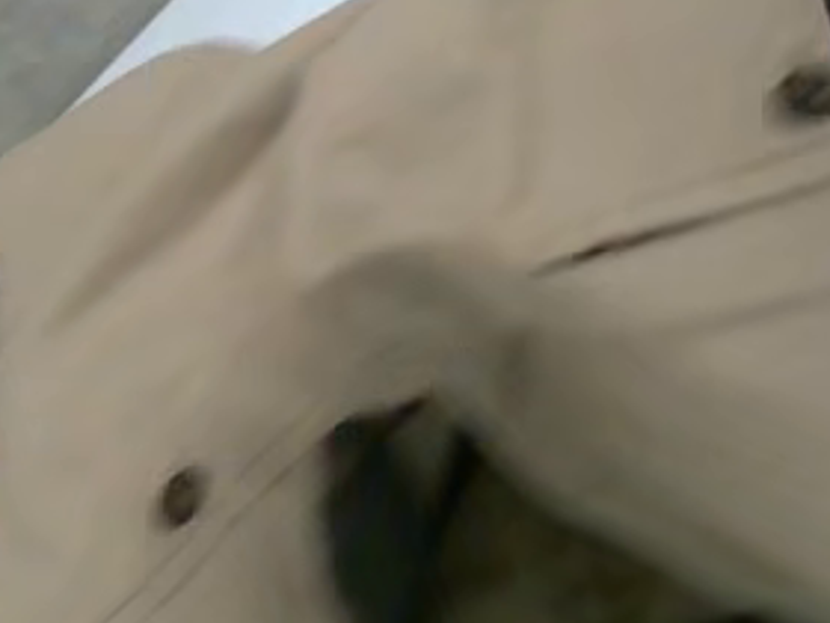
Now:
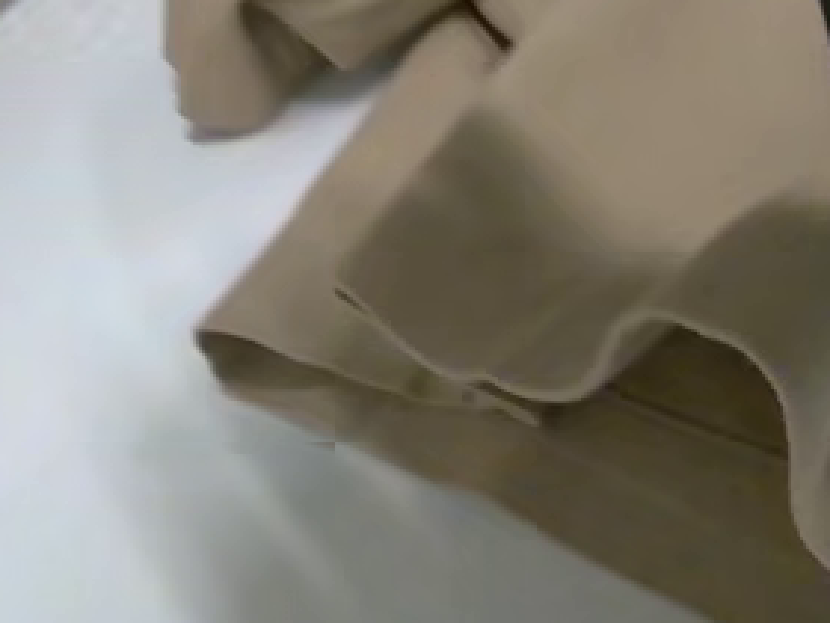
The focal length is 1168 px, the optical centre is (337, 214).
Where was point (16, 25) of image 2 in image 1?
out of view
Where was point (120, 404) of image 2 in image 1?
out of view
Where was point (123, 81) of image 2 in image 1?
out of view
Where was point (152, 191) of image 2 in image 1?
out of view
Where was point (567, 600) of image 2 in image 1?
out of view
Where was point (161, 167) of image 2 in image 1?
out of view
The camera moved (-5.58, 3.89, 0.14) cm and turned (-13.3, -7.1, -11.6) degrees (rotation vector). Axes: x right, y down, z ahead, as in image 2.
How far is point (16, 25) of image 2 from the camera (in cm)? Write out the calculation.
Same point in image 1: out of view, so can't triangulate
Estimated depth ≈ 61.5 cm
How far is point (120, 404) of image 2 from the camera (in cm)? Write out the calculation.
Same point in image 1: out of view, so can't triangulate
Estimated depth ≈ 31.7 cm
